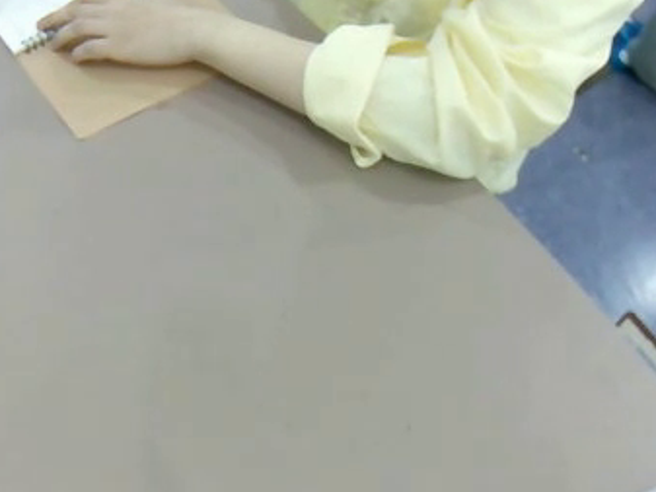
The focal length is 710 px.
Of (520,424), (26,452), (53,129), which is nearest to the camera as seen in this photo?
(26,452)

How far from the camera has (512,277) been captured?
580 mm

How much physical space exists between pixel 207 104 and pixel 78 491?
0.356m

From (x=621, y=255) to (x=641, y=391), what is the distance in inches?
53.04

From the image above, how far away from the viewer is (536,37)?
55.0 centimetres

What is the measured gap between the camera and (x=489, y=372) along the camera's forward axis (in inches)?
20.92

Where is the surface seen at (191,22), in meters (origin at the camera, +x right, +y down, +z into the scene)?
(-0.121, -0.206, 0.616)

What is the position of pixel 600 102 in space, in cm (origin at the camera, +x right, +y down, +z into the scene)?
(84.9, -46.4, 207.9)

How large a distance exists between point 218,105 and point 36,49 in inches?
7.82

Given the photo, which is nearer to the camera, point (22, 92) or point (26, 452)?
point (26, 452)

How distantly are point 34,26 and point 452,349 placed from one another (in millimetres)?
510

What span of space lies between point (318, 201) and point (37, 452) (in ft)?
0.981

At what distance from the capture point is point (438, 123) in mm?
563

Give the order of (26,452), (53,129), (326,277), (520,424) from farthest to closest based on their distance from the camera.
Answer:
(53,129) → (326,277) → (520,424) → (26,452)

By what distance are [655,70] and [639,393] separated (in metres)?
1.871

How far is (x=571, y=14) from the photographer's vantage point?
54.5cm

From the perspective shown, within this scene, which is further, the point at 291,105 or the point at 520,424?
the point at 291,105

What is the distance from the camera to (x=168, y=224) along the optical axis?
557 millimetres

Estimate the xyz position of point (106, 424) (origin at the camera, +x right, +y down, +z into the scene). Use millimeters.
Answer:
(-155, 124, 466)

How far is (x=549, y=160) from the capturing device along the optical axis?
1.916 meters

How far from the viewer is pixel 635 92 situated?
2.141 m

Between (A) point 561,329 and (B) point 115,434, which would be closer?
(B) point 115,434

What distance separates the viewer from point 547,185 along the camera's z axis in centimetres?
186.3
